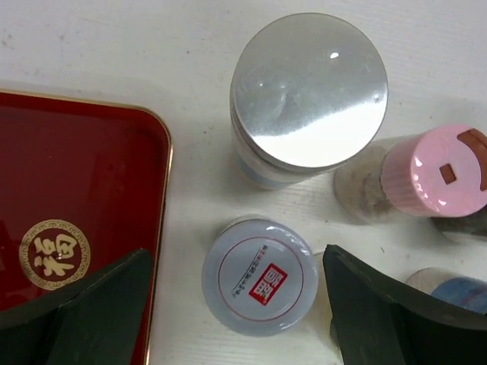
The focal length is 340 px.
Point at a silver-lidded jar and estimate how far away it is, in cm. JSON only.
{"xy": [309, 94], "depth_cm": 12.2}
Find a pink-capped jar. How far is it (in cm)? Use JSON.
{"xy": [440, 172], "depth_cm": 16.7}
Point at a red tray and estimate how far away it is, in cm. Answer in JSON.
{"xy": [68, 175], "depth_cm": 26.5}
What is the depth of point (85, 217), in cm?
26.6
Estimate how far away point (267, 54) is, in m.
0.121
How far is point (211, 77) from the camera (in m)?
0.269
